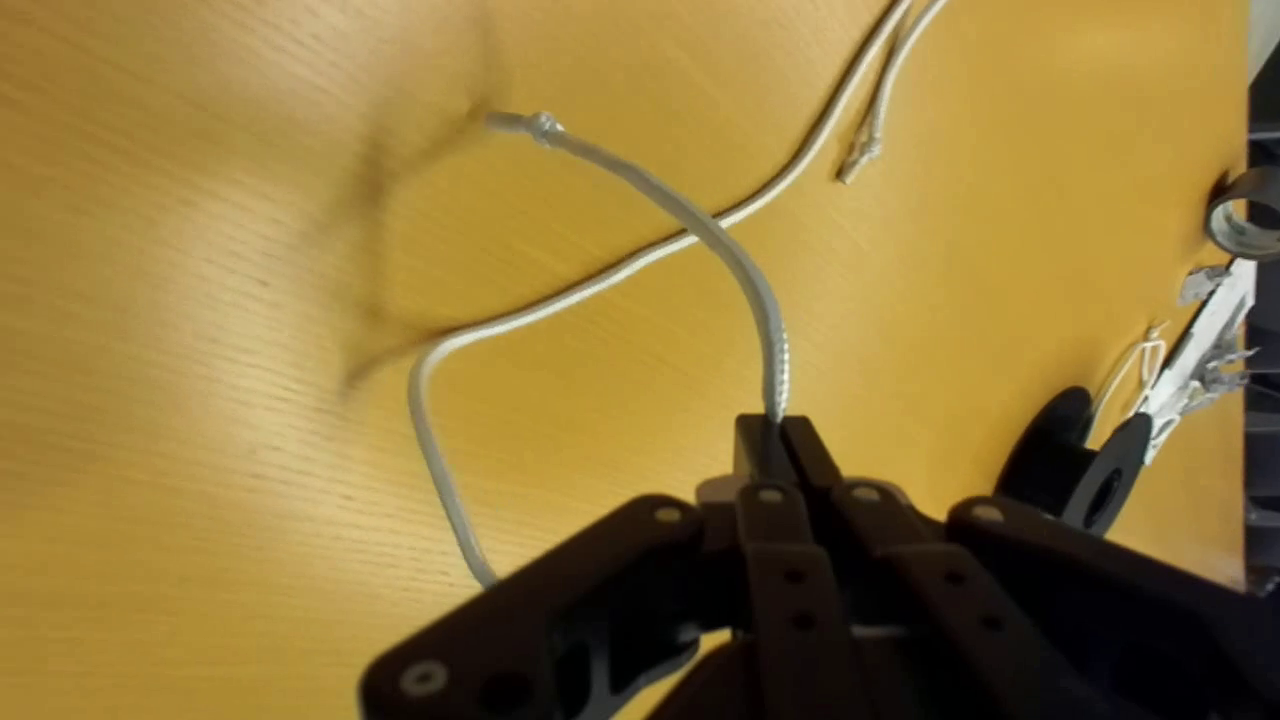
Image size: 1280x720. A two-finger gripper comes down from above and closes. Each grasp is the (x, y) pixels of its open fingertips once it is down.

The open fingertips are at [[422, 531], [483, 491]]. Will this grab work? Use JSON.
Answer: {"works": true}

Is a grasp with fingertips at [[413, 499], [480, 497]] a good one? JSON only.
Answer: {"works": false, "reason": "slips"}

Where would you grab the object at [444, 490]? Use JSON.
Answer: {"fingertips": [[424, 530], [482, 496]]}

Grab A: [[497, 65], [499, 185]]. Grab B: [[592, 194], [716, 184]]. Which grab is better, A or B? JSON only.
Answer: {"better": "B", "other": "misses"}

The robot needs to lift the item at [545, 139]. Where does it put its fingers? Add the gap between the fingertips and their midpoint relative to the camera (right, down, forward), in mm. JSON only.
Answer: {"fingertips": [[586, 198], [747, 193]], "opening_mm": 56, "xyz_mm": [8, -46, 199]}

